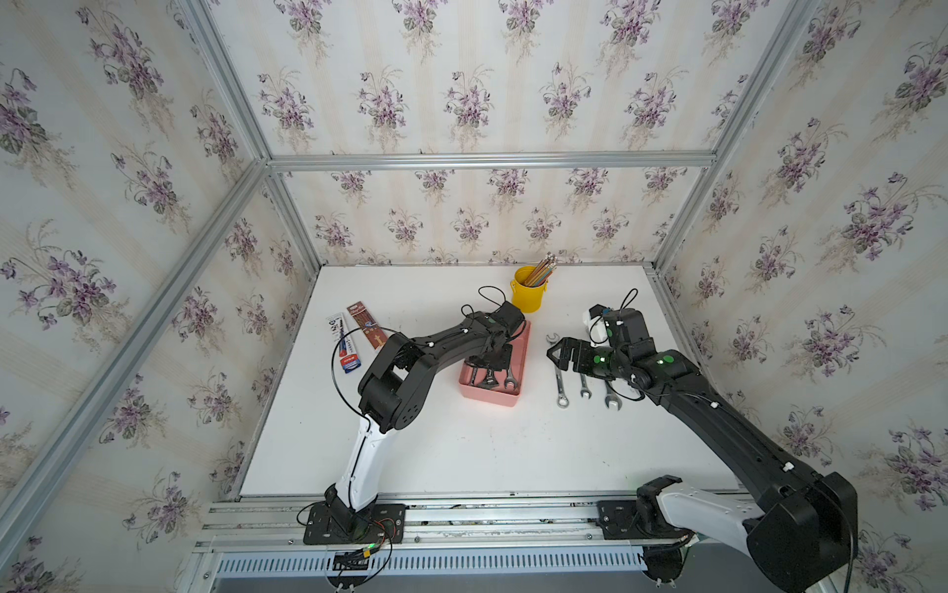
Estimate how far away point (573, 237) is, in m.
1.201
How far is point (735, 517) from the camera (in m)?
0.493
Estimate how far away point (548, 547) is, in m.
0.726
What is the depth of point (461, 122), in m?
0.920
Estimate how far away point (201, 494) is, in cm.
74.3
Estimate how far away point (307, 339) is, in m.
1.045
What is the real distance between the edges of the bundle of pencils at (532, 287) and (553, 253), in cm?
11.3
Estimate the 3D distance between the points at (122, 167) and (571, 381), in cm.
100.5
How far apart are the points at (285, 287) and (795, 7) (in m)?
1.386
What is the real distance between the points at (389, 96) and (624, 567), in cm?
113.9
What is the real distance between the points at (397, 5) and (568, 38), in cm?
36.8
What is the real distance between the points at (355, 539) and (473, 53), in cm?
105.5
